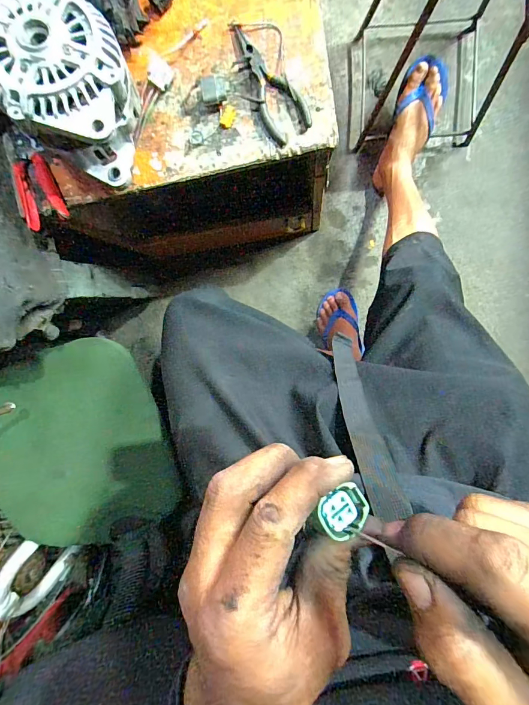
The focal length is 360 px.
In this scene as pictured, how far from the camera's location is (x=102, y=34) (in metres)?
0.36

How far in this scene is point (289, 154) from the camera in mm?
457

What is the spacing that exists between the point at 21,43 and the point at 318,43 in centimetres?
31.8

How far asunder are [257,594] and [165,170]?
48.8 cm

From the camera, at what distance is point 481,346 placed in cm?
44.1

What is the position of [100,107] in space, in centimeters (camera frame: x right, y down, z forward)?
(-16.3, -24.4, 36.2)

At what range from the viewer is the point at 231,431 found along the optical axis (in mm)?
401

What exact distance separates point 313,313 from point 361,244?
0.700ft

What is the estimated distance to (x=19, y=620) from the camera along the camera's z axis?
2.761ft

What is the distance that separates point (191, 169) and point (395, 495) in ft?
1.46

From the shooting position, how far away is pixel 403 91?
78.6 cm

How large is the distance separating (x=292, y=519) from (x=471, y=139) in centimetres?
103.0

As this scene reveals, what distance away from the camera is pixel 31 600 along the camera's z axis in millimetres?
802

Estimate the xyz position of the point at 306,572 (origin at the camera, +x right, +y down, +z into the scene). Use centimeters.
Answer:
(2.0, 10.6, 17.6)

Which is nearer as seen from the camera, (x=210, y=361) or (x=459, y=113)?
(x=210, y=361)

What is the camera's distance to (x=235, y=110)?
1.491 ft

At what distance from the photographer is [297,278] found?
3.110 feet

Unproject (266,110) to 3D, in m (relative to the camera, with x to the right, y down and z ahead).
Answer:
(0.003, -0.297, 0.446)

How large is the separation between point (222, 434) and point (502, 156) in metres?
0.99

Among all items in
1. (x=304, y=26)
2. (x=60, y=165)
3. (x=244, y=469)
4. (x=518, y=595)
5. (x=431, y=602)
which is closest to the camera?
(x=518, y=595)

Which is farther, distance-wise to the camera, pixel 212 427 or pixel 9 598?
pixel 9 598

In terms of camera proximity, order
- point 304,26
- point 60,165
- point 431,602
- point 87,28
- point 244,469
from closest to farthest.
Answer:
point 431,602 → point 244,469 → point 87,28 → point 304,26 → point 60,165

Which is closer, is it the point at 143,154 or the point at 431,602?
the point at 431,602
